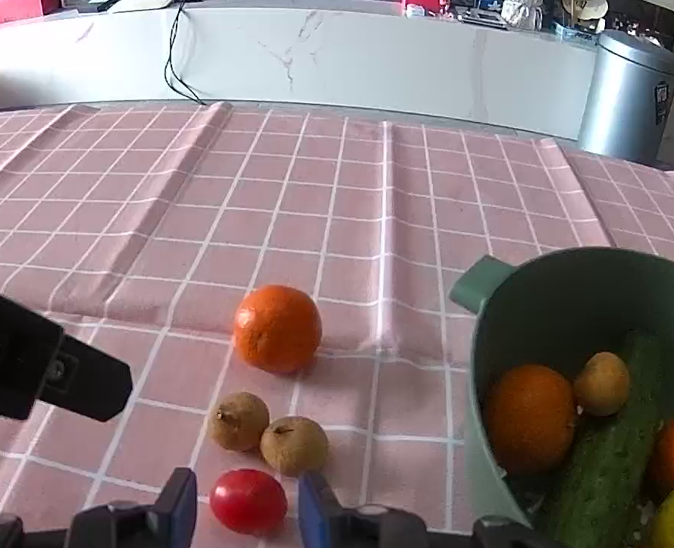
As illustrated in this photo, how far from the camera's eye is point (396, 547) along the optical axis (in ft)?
0.265

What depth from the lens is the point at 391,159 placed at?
0.480m

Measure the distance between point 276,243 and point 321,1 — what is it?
4.852 ft

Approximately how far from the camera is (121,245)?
0.357 meters

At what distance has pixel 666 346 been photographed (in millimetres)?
258

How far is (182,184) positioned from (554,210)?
29.9cm

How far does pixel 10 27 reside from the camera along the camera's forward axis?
1539 millimetres

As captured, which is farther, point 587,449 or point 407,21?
point 407,21

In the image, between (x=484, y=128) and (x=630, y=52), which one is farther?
(x=484, y=128)

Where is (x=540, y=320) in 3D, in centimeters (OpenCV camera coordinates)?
(9.1, 1.9, 24.2)

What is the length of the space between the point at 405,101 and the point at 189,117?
123.2 centimetres

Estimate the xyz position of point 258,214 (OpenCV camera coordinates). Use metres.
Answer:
(-0.055, -0.043, 0.402)

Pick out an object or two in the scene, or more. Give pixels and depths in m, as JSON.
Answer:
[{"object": "green bowl", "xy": [509, 323], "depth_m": 0.227}, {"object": "small red tomato", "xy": [249, 501], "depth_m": 0.202}]

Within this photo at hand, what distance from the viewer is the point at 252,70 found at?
1.639 m

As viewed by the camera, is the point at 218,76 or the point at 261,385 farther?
the point at 218,76

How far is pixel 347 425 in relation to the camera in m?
0.257

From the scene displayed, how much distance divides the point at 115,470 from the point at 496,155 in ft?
1.421

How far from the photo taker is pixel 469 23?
1.518 meters
